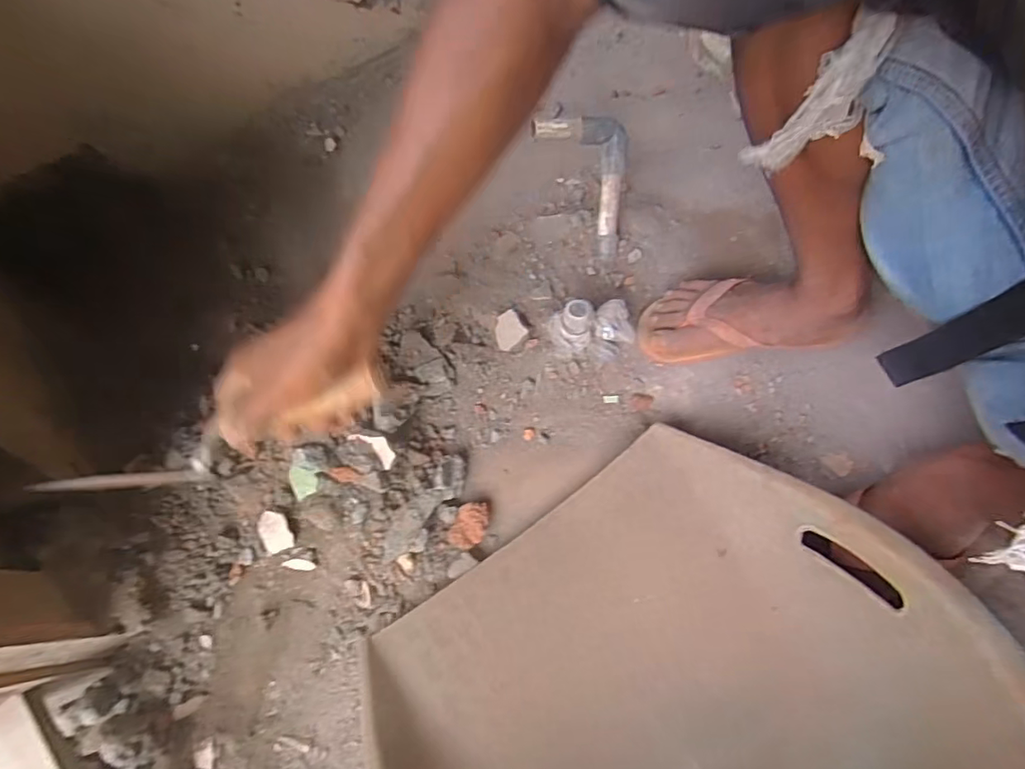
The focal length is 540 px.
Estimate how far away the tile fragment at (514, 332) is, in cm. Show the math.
Edge pixels: (498, 315), (519, 346)
Actual size ≈ 4.1 cm
Size in the image = sqrt((519 - 498)^2 + (346 - 315)^2) = 37 px
Depth = focal length * actual size / size in the image = 540 * 4.1 / 37 = 59.8 cm
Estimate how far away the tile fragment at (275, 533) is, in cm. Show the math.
Edge pixels: (265, 511), (282, 552)
Actual size ≈ 4.2 cm
Size in the image = sqrt((282 - 265)^2 + (552 - 511)^2) = 44 px
Depth = focal length * actual size / size in the image = 540 * 4.2 / 44 = 51.5 cm
